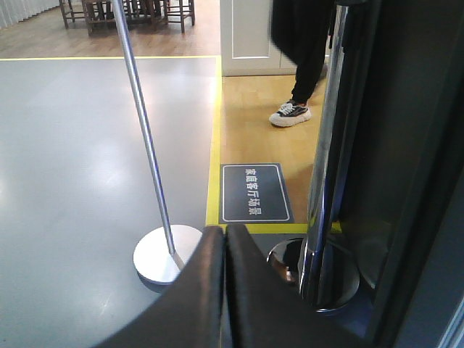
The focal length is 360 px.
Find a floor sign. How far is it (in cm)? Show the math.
Position in the image: (254, 191)
Edge pixels: (220, 194), (286, 192)
Span in pixels = sqrt((286 - 220)**2 + (194 - 192)**2) = 66 px
Real span ~ 29.9 cm
Distance = focal length * real span / span in pixels = 360 * 29.9 / 66 = 163.1 cm
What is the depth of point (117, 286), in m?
1.214
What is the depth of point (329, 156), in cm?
94.8
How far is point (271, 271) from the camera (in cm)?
8.6
